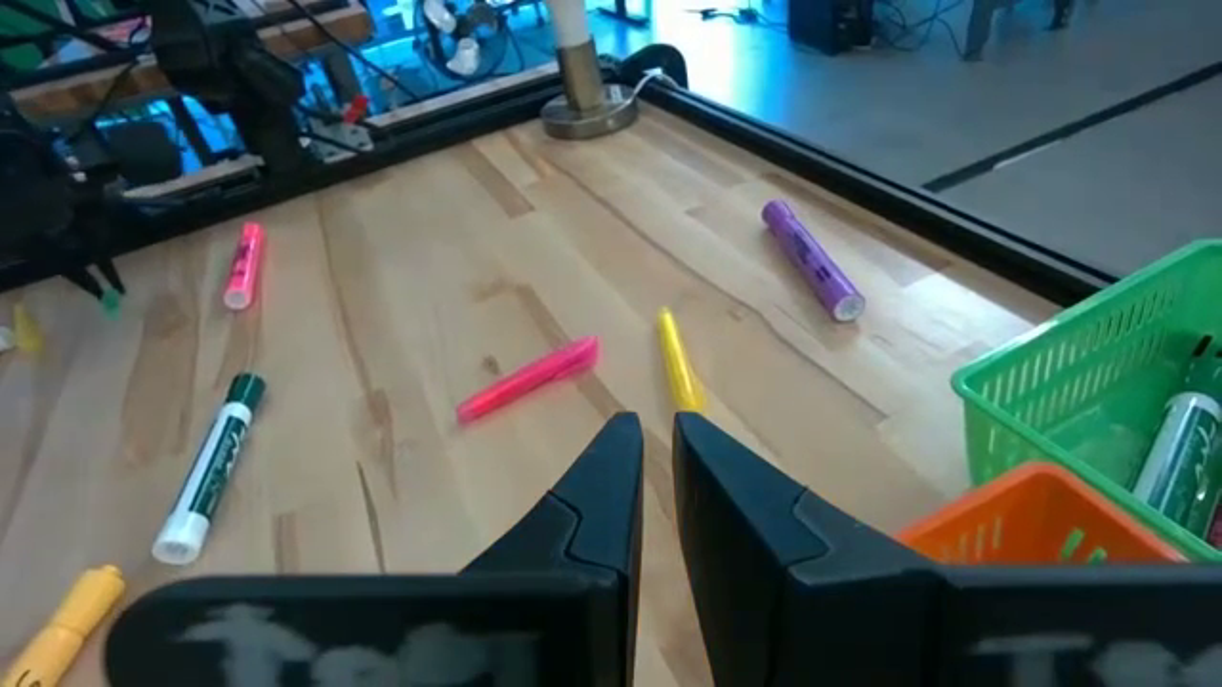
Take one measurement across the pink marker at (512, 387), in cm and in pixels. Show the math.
Actual size ≈ 8.3 cm
Edges: (458, 413), (597, 347)
Apparent size = √((597 - 458)² + (413 - 347)²) = 154 px
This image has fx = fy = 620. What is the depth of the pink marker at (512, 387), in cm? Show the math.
Distance from the camera = focal length · actual size / apparent size = 620 · 8.3 / 154 = 33.4 cm
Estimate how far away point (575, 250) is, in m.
0.45
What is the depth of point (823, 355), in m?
0.32
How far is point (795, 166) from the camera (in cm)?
48.1
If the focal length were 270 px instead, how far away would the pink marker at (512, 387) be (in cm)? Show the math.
Distance from the camera = focal length · actual size / apparent size = 270 · 8.3 / 154 = 14.6 cm
